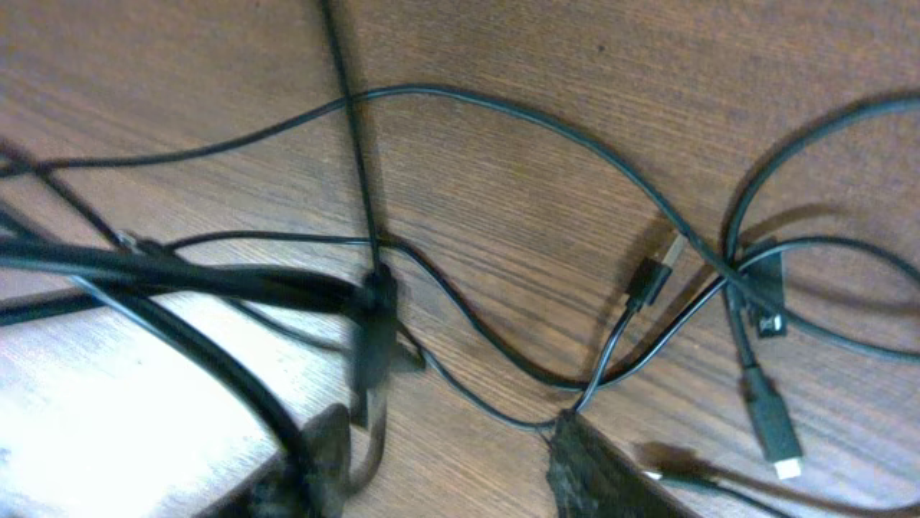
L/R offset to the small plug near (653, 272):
right 7.7 cm
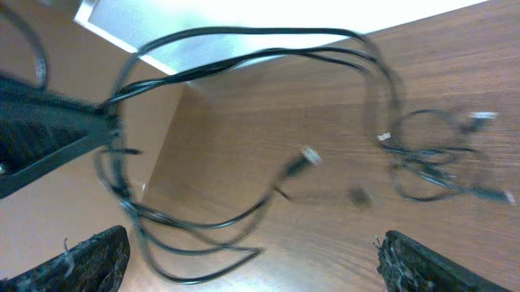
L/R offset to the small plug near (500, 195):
right 26.8 cm
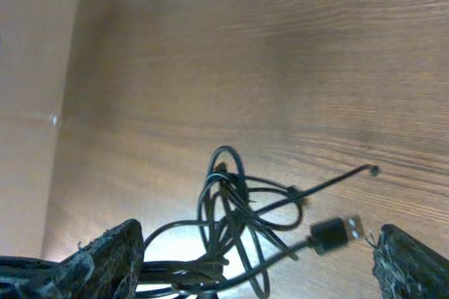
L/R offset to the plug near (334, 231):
right 7.8 cm
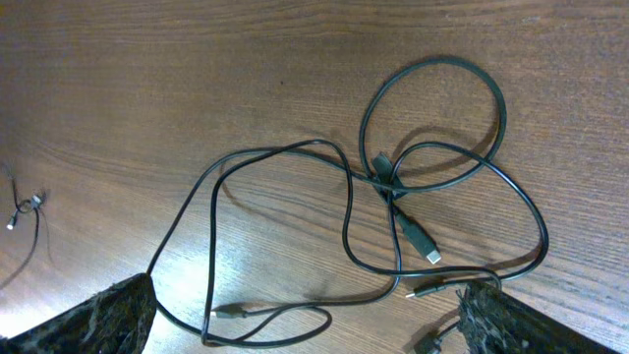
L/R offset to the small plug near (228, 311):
left 8.6 cm
